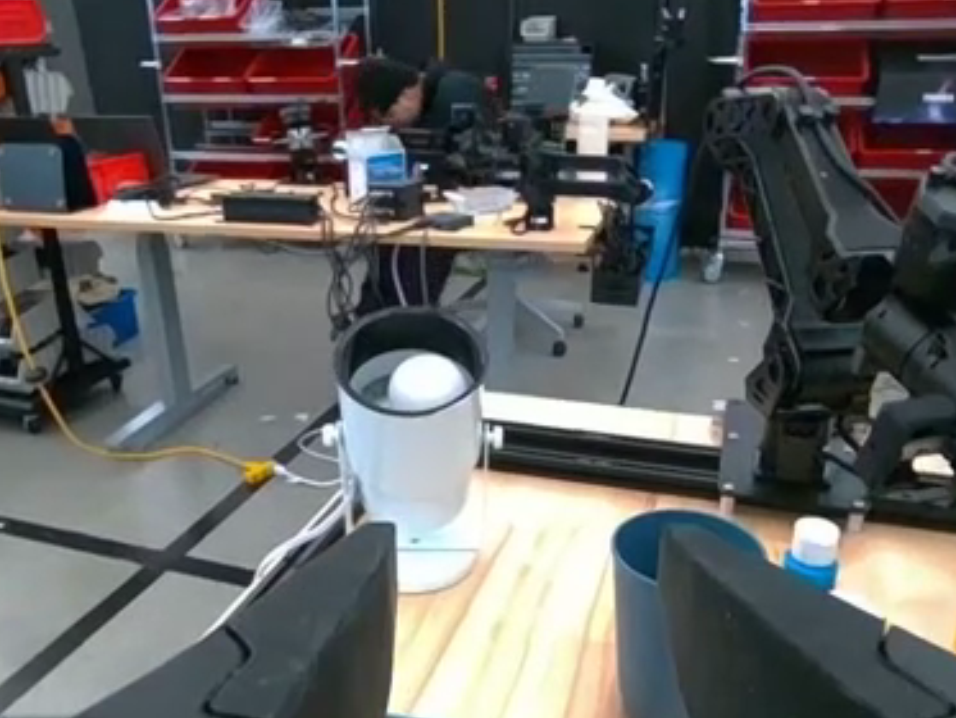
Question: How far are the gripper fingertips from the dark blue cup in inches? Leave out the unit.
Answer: 15.8

